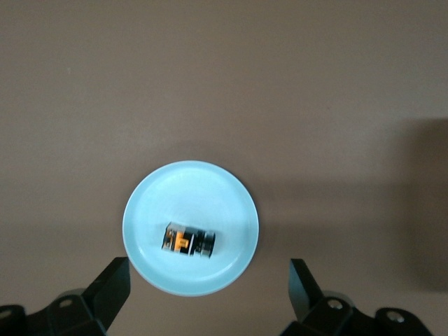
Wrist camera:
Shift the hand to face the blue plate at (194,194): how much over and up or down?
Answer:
left: 3cm, up: 1cm
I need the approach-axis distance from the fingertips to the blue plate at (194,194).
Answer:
22cm
